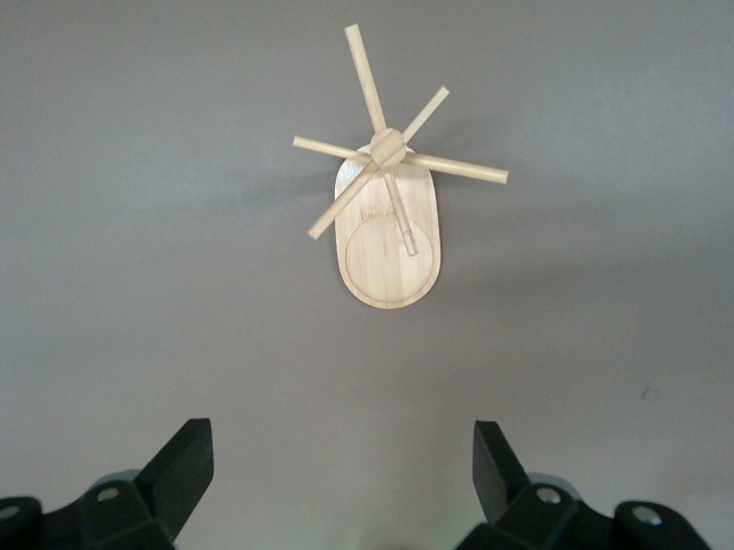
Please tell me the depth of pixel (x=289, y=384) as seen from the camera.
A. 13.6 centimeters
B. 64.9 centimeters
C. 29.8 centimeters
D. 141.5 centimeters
B
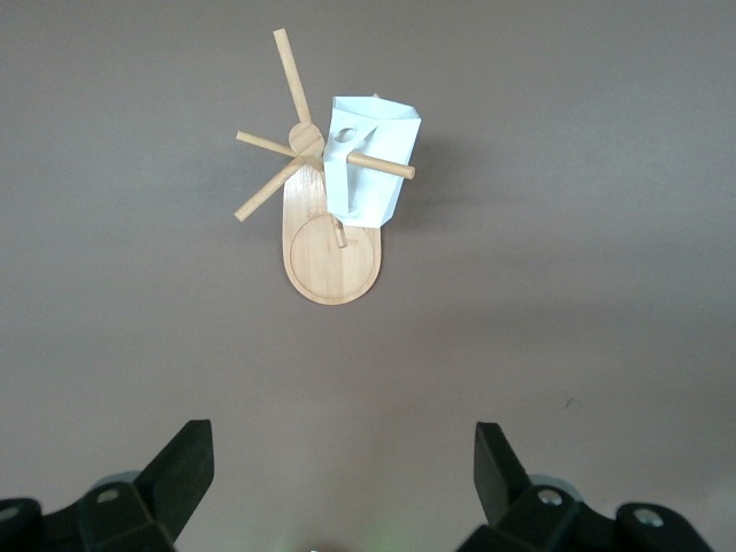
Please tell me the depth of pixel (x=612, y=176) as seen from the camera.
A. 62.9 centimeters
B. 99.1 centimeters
A
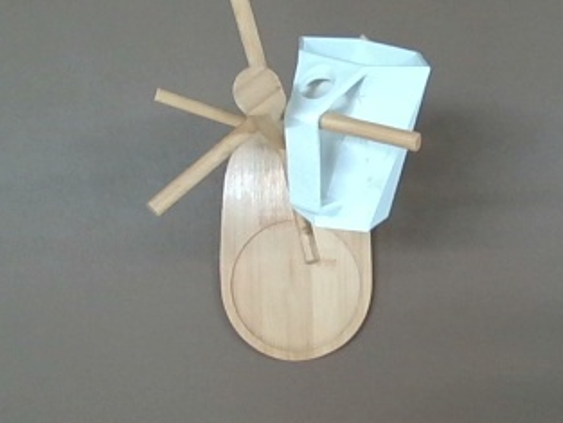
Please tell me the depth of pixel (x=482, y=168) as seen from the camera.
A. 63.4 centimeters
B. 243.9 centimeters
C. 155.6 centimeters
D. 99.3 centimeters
A
